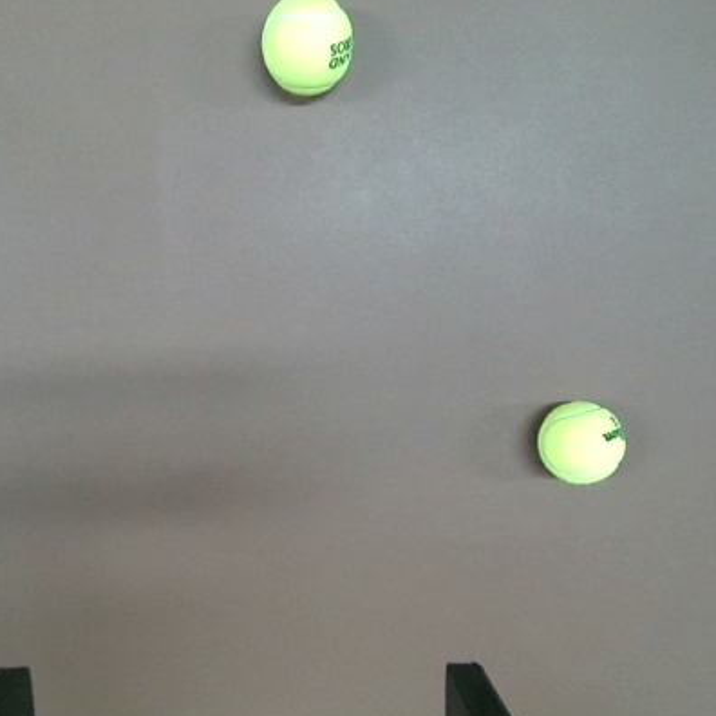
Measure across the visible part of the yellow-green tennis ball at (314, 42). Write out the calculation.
Physical span ≈ 6.5 cm
Opposite edges: (263, 42), (351, 42)
Span in pixels = 351 - 263 = 88 px
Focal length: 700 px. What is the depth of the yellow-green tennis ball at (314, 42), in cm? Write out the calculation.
Distance from the camera = focal length × physical span / span in pixels = 700 × 6.5 / 88 = 51.7 cm
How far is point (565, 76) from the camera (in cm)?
55.0
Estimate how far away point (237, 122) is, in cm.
56.5
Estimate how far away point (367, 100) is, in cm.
55.8
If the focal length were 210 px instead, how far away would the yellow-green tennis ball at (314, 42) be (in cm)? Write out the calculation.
Distance from the camera = focal length × physical span / span in pixels = 210 × 6.5 / 88 = 15.5 cm
